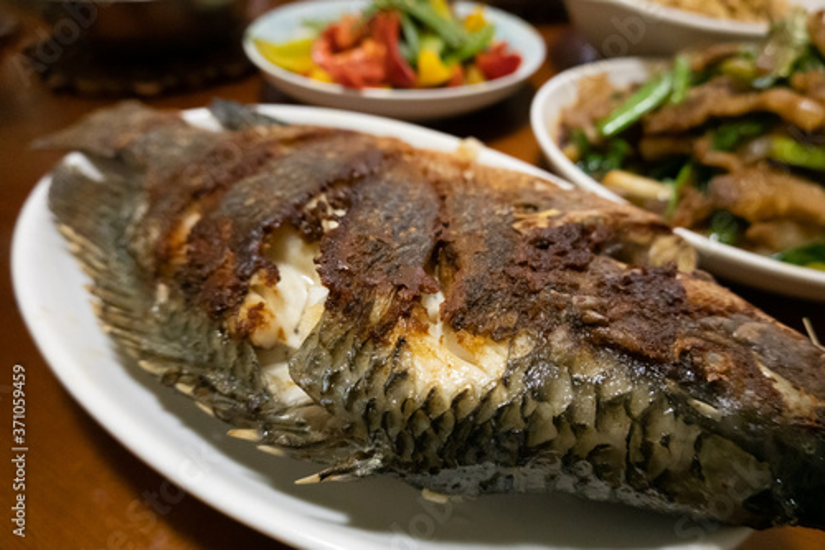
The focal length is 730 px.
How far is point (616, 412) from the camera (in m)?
0.22
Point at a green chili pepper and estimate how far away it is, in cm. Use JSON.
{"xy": [637, 104], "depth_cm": 38.8}
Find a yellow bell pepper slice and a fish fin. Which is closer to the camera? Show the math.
Yellow bell pepper slice: pixel (289, 53), depth ≈ 46.7 cm
Fish fin: pixel (136, 301), depth ≈ 27.8 cm
Comparison: 27.8 < 46.7
Closer to the camera: fish fin
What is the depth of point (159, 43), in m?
0.47
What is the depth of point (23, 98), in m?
0.46
